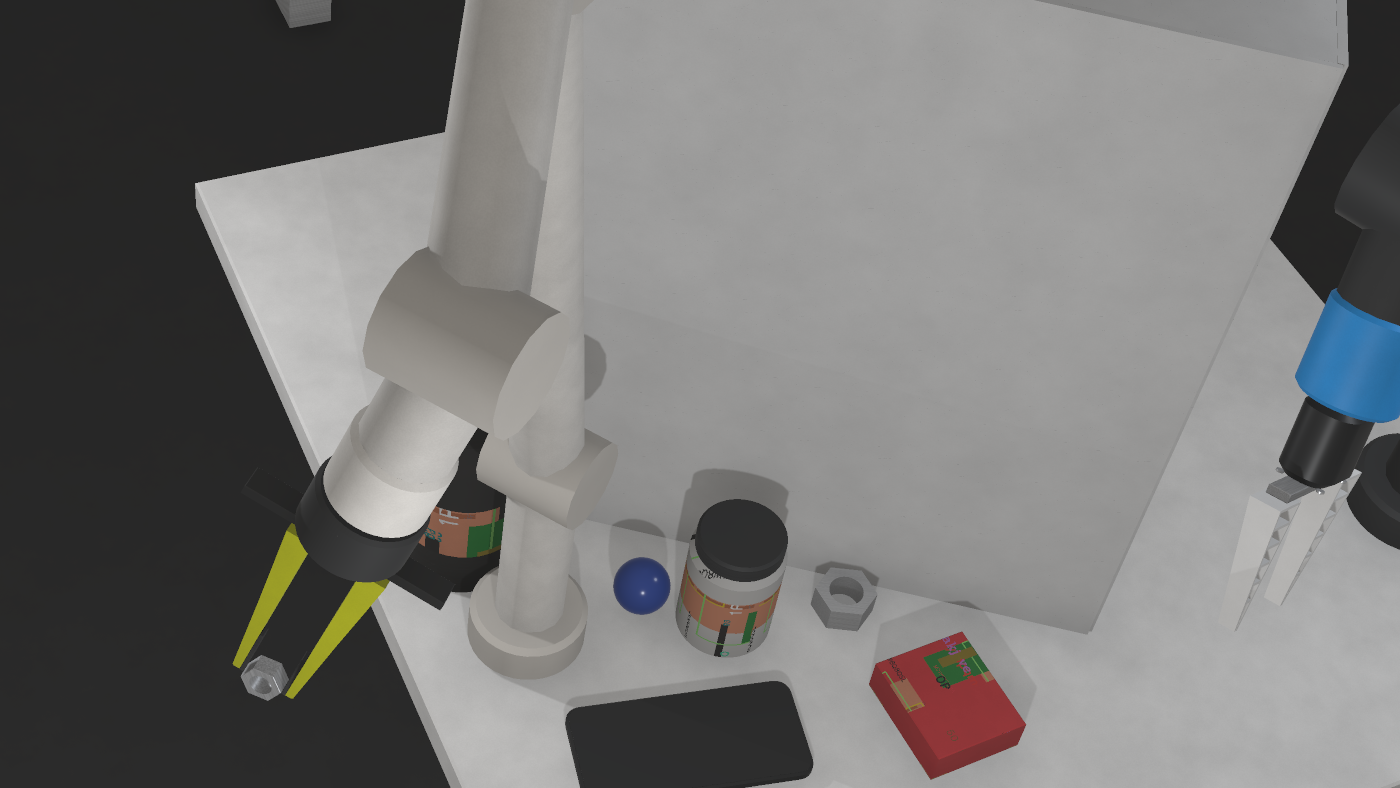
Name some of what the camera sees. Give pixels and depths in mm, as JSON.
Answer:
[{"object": "ball", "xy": [641, 585], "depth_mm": 1511}, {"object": "nut", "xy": [850, 588], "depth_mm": 1567}]

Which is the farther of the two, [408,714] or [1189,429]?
[408,714]

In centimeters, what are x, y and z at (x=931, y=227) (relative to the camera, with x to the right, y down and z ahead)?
(13.9, -10.0, 132.6)

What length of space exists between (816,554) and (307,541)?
2.016ft

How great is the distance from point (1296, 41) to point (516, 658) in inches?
25.06

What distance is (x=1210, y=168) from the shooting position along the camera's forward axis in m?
1.255

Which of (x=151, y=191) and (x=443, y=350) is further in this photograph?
(x=151, y=191)

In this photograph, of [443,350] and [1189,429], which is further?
[1189,429]

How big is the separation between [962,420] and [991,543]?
124 mm

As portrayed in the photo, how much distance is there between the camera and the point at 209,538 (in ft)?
8.036

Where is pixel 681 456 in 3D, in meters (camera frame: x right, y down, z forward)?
(-0.013, 0.043, 1.519)

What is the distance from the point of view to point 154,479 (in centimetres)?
249.3

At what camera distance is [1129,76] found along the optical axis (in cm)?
121.9

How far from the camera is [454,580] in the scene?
1.521 metres

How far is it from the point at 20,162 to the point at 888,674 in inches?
66.96

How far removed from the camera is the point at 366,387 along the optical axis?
164.3 centimetres

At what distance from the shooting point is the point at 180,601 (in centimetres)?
238.9

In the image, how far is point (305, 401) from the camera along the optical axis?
5.336 feet
